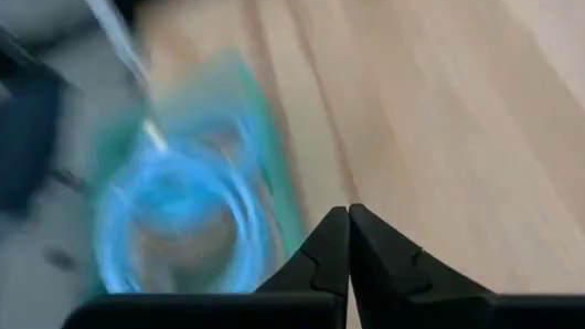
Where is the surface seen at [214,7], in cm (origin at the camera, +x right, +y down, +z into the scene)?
(-9.7, -19.7, 44.7)

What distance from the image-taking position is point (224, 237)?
0.974ft

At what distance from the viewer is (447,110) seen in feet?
0.97

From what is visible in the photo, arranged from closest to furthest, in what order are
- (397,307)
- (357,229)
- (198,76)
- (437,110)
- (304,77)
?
(397,307), (357,229), (437,110), (304,77), (198,76)

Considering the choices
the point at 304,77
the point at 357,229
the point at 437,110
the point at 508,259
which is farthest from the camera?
the point at 304,77

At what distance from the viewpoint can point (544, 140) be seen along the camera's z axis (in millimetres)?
261

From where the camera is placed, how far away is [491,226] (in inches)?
10.05

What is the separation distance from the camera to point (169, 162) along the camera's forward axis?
0.27 meters

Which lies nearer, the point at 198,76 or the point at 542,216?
the point at 542,216

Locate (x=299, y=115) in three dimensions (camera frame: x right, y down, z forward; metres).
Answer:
(0.007, -0.048, 0.348)

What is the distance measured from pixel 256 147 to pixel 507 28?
0.24 meters

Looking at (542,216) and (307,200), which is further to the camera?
(307,200)

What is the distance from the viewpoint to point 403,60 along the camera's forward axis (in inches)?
12.92

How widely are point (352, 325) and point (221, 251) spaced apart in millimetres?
118

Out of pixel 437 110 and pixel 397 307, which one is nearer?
pixel 397 307

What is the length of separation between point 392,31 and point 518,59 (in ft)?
0.38

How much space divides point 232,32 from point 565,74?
0.34m

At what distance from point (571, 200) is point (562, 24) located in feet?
0.50

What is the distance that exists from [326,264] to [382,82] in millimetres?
288

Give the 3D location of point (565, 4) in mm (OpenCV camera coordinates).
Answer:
(235, -138, 290)

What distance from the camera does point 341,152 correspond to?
12.55 inches

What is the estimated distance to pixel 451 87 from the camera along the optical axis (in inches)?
11.88

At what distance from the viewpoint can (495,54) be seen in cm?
29.8
